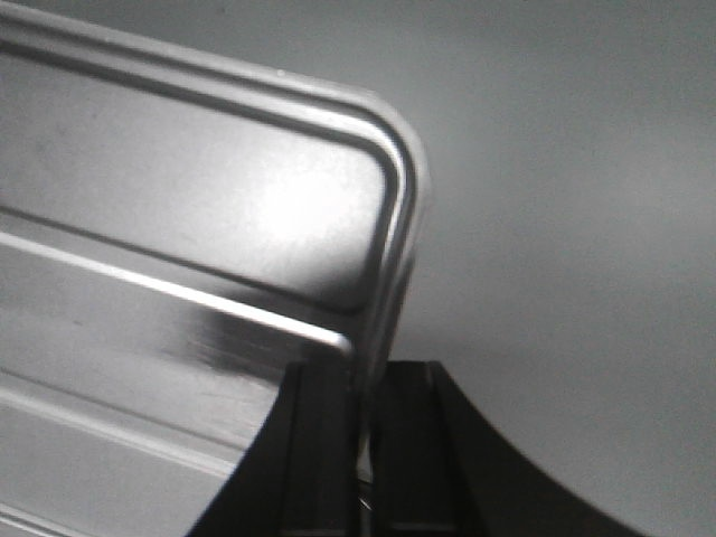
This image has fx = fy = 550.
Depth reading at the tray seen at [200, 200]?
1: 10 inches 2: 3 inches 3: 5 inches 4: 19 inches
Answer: 3
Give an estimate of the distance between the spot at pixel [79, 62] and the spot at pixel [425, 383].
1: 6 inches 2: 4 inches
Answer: 2
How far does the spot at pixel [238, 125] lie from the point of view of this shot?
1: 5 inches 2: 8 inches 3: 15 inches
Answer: 1
